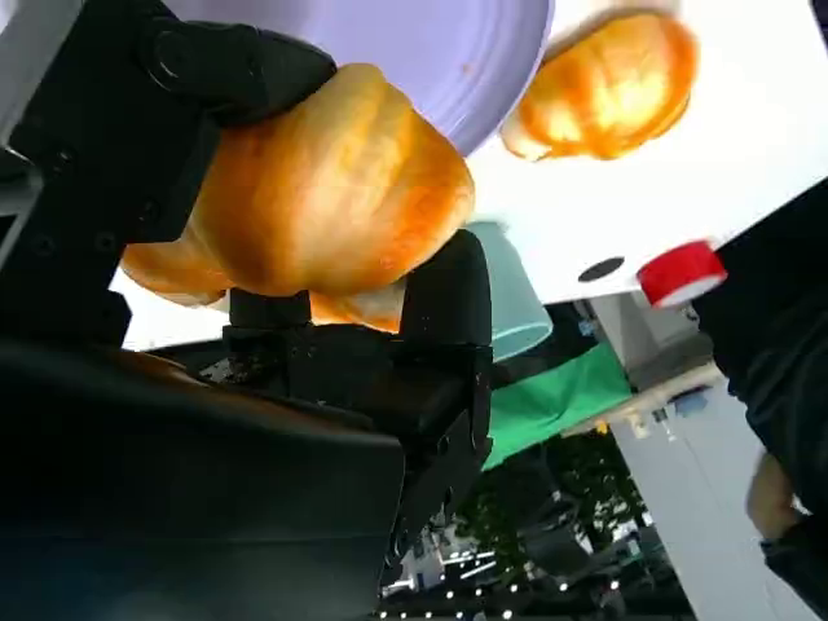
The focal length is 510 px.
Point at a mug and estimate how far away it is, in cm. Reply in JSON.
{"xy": [510, 303], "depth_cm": 36.3}
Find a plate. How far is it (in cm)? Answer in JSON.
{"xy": [427, 51], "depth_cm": 22.7}
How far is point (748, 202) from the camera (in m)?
0.54
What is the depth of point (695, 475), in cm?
216.0
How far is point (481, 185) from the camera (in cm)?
34.6
